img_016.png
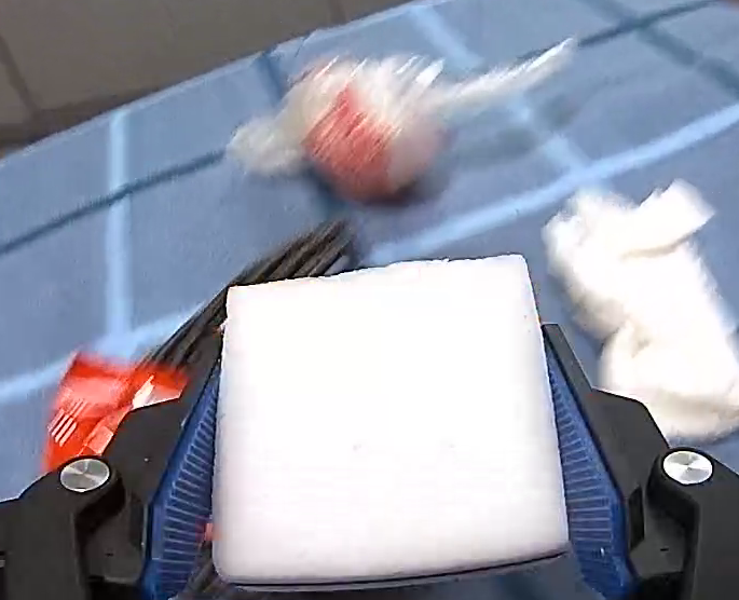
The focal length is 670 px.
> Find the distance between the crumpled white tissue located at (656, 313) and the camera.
0.200 meters
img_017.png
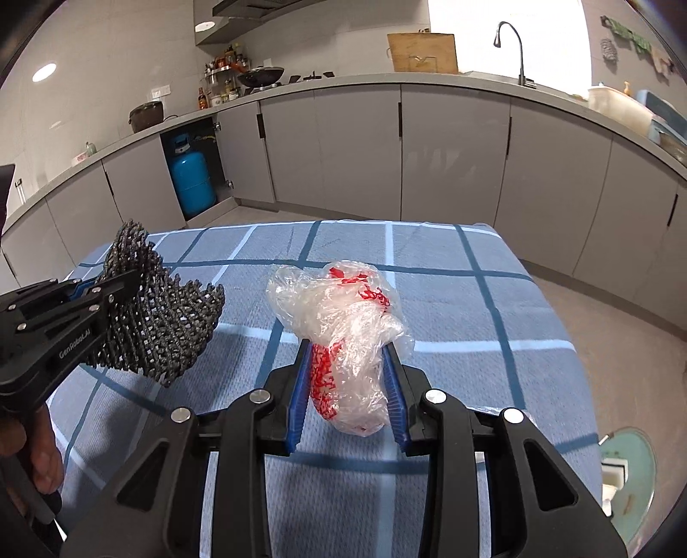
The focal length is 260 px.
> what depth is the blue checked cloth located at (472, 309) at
0.240 meters
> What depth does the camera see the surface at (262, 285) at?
0.286 meters
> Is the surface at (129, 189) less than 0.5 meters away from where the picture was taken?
no
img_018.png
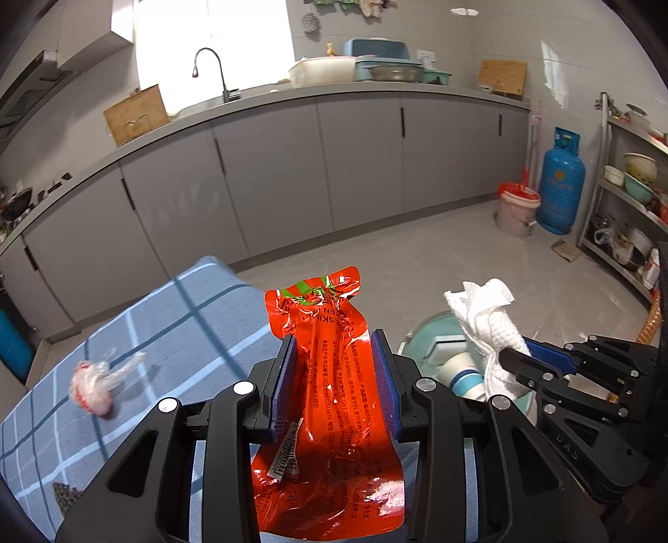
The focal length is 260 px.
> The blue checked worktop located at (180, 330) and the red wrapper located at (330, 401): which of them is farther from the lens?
the blue checked worktop
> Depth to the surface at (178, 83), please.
0.965 meters
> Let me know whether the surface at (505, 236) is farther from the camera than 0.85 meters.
yes
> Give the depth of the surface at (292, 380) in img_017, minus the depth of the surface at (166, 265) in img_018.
-0.936 meters
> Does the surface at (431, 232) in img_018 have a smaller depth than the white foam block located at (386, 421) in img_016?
no
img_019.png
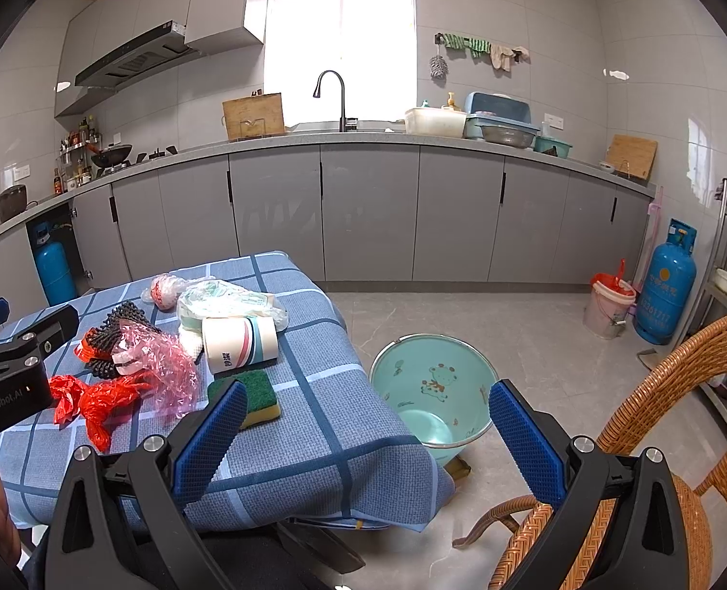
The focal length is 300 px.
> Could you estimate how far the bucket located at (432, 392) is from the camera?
0.597 meters
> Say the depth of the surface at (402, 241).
1.348 meters
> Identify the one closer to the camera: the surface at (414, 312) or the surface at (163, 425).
the surface at (163, 425)
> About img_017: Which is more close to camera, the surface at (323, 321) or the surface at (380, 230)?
the surface at (323, 321)
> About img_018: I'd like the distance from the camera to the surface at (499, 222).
1.228 meters
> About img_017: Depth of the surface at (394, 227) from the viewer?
0.359 meters
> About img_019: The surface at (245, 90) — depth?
1.418 meters
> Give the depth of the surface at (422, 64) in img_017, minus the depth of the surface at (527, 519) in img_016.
0.869 meters
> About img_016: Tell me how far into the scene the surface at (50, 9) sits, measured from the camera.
1.206 meters
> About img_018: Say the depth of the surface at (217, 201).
0.963 meters
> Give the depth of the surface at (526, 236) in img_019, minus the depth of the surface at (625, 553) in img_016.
1.251 meters
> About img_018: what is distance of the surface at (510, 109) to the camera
1.127 meters
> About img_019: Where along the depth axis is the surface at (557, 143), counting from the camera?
1.232 meters
